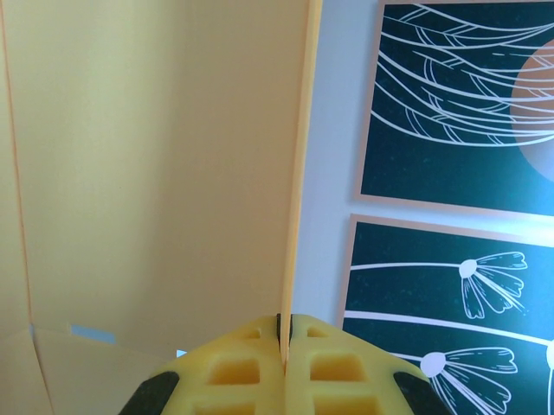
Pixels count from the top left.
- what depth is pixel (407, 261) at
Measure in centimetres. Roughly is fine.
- Maybe 51 centimetres.
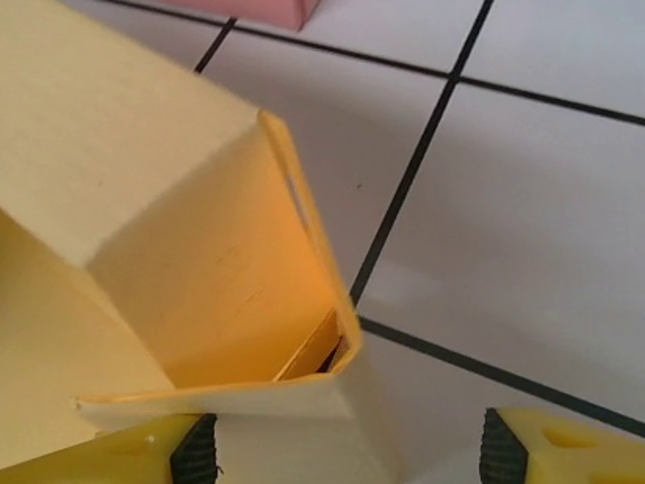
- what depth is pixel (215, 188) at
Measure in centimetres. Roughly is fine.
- Maybe 10 centimetres.
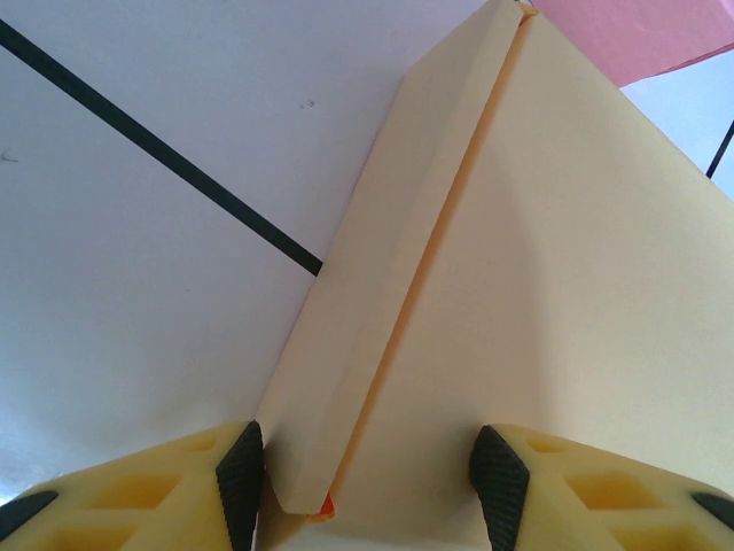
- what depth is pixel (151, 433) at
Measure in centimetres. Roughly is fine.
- Maybe 10 centimetres.
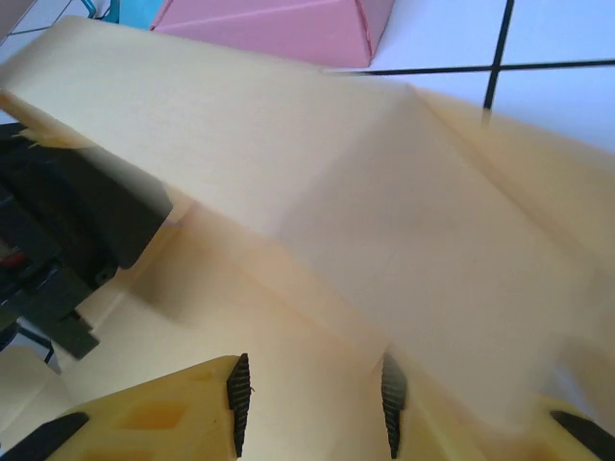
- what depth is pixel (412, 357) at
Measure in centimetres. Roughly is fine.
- Maybe 7 centimetres.
